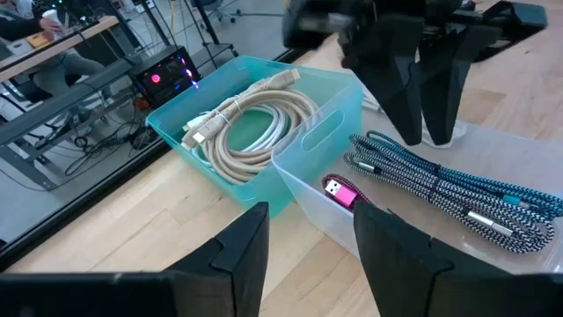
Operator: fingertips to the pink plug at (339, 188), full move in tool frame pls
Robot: 4.1 cm to the right, 5.9 cm down, 14.5 cm forward.
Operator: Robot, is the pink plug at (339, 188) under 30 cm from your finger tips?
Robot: Yes.
